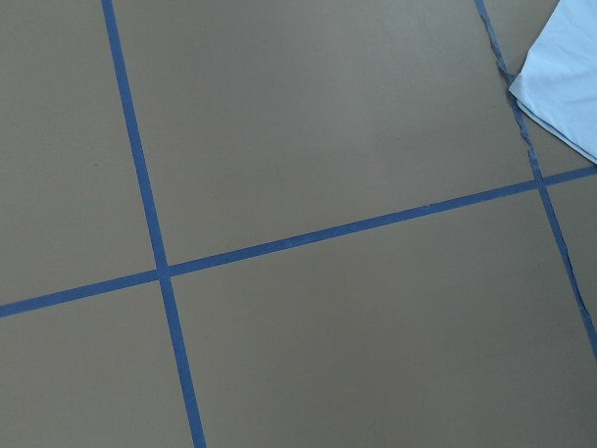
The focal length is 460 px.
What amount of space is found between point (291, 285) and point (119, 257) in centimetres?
16.1

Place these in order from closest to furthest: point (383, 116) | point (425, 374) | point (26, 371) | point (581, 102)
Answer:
1. point (26, 371)
2. point (425, 374)
3. point (383, 116)
4. point (581, 102)

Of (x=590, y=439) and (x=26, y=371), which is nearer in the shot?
(x=26, y=371)

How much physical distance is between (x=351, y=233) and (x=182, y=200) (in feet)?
0.547

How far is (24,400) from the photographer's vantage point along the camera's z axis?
38.7 centimetres

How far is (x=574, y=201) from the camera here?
1.613ft

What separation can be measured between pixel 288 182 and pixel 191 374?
0.201 metres

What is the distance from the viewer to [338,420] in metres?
0.419

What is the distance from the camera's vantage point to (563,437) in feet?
1.456

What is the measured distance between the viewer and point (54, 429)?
1.268ft

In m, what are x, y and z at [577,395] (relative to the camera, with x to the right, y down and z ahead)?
(0.281, 0.172, 0.454)

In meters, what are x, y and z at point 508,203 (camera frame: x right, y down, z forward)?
(0.222, -0.022, 0.480)

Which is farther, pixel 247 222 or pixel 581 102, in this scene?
pixel 581 102

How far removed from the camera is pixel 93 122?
437 millimetres

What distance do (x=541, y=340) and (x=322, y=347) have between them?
0.226 metres

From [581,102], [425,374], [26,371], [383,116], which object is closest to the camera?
[26,371]

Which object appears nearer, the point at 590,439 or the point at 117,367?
the point at 117,367

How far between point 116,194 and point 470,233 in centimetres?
35.2

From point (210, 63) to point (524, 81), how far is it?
0.345 m

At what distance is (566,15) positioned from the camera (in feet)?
1.755

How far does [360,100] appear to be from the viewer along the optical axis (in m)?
0.478

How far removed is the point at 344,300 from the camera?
1.441ft

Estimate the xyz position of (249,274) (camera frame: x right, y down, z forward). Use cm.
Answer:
(-4.6, 4.8, 43.1)
